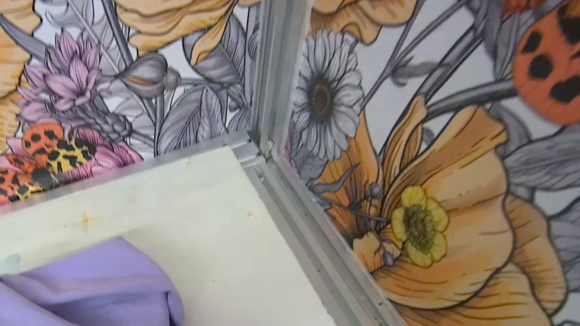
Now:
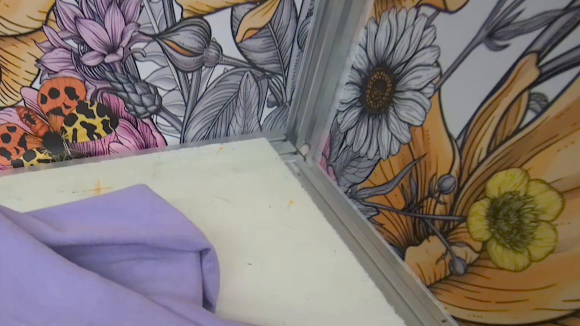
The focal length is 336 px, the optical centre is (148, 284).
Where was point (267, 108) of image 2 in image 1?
[230, 113]
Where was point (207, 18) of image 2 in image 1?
[161, 52]
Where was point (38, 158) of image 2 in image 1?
[30, 190]
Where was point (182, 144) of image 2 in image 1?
[156, 158]
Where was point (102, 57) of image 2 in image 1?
[73, 101]
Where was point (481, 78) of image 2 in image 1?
[391, 106]
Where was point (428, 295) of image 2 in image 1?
[371, 281]
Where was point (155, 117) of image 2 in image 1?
[128, 139]
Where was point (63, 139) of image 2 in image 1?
[50, 172]
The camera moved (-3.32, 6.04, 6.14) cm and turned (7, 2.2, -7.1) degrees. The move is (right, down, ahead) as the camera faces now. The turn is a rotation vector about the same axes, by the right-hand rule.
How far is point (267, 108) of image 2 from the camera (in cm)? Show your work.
Same point in image 1: (230, 113)
Lens distortion: small, but non-square pixels can throw off triangulation
Depth by eye ≈ 42.2 cm
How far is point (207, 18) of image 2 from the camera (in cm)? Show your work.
Same point in image 1: (161, 52)
Lens distortion: small, but non-square pixels can throw off triangulation
Depth by eye ≈ 34.3 cm
